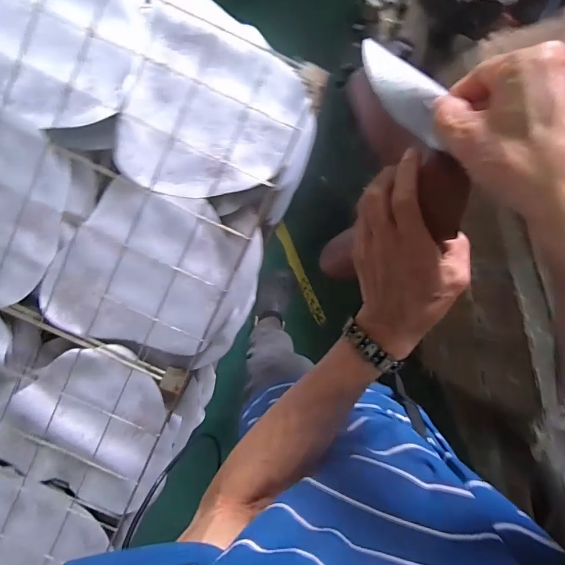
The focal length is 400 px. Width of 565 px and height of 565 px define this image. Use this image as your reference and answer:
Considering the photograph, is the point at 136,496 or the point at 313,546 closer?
the point at 313,546

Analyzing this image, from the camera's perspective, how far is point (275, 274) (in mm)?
1381

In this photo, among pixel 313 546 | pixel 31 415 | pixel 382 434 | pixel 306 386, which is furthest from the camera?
pixel 31 415

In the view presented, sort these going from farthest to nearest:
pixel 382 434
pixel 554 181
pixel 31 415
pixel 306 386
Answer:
pixel 31 415
pixel 382 434
pixel 306 386
pixel 554 181

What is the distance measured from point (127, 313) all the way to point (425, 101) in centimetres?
61.2

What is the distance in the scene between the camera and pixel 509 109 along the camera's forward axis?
0.23 m

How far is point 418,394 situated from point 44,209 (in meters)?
1.12

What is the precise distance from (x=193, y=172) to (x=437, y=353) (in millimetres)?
811

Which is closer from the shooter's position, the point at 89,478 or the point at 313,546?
the point at 313,546

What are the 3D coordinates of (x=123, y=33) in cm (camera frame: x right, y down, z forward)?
(-26.8, -41.9, 64.1)

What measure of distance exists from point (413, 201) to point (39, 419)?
2.423 feet

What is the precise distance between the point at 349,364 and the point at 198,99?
51.0cm

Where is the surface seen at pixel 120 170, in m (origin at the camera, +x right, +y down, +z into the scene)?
(-0.280, -0.194, 0.662)

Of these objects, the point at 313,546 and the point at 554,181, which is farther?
the point at 313,546

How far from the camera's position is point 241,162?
67.2 centimetres

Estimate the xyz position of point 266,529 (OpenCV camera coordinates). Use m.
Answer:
(-0.014, 0.189, 0.310)

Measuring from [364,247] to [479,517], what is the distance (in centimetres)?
25.4

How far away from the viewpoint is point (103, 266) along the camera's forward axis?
69.4 centimetres

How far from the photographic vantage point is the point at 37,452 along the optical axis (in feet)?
2.40

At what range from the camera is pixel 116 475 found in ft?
2.41

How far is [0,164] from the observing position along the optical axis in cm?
65.1

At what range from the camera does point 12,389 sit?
71.7 centimetres

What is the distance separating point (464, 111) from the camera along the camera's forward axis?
258mm
